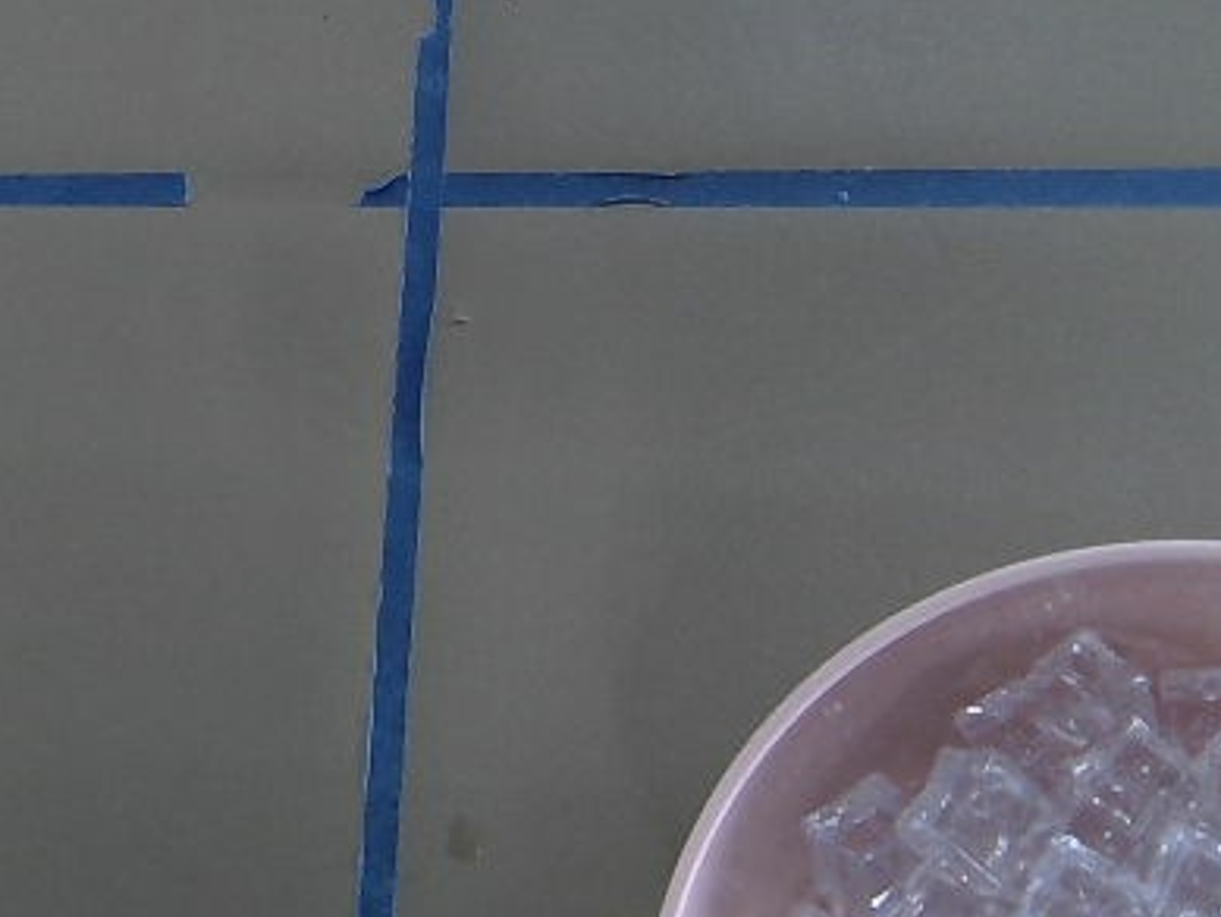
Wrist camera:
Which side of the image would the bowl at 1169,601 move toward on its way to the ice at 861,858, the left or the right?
left
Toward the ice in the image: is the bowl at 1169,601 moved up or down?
down
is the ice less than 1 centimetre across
nope
